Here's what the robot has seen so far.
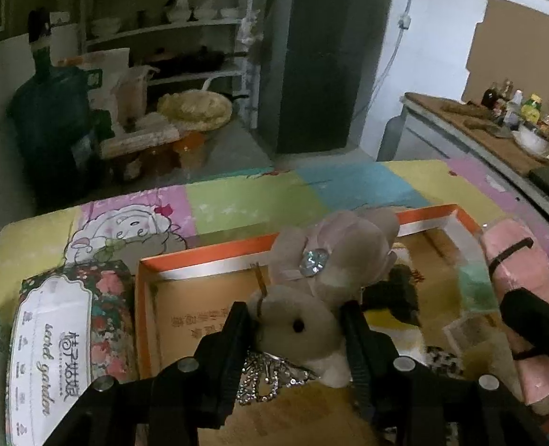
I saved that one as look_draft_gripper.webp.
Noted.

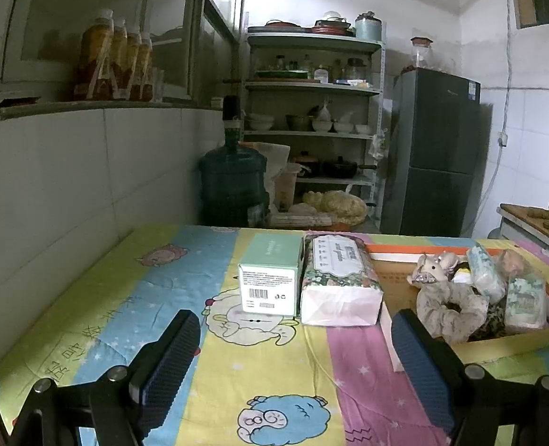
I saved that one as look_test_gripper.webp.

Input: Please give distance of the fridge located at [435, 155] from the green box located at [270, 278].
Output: I get 195.6 cm.
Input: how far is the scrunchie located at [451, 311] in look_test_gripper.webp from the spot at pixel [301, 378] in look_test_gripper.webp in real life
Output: The distance is about 18.8 cm.
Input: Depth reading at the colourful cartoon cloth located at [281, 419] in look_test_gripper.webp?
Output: Maybe 19.5 cm.
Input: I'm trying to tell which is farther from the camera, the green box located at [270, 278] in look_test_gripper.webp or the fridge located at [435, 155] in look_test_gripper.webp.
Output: Farther: the fridge
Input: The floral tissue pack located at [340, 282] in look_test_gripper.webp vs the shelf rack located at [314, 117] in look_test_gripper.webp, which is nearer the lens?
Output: It's the floral tissue pack.
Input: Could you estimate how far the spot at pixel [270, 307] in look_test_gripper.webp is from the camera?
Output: Its depth is about 32.2 cm.
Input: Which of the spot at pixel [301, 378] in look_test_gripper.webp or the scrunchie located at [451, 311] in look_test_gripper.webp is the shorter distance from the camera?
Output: Looks like the spot at pixel [301, 378] in look_test_gripper.webp.
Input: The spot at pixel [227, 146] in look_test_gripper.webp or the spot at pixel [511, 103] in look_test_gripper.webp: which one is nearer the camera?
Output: The spot at pixel [227, 146] in look_test_gripper.webp is in front.
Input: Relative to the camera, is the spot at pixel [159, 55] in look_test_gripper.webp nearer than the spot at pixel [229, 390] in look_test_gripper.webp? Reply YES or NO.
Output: NO
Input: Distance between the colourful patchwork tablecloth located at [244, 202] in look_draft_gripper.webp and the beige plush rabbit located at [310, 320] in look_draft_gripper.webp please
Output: roughly 19.9 cm
